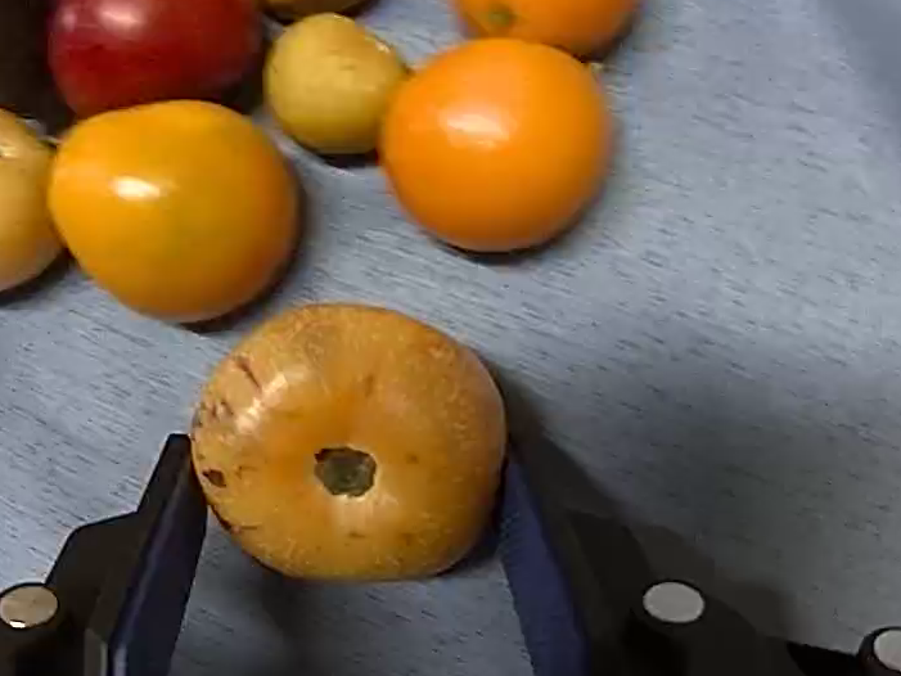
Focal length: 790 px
Measured across, the tan-orange round fruit at 496,136 comes to 3.7 centimetres.
The range from the camera to the tan fruit at 333,79 is 13.5 centimetres.
The camera's distance to the tan-orange round fruit at 496,136 comes out to 11.7 centimetres.
